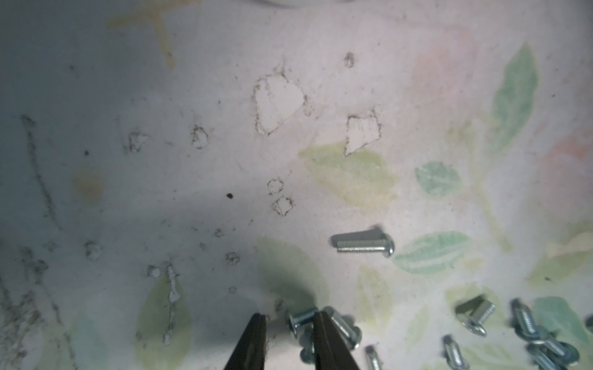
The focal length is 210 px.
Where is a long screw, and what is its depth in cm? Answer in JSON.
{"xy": [384, 245], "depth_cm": 8.8}
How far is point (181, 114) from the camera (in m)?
0.077
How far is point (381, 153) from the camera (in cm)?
8.5
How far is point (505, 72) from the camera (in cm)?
8.2
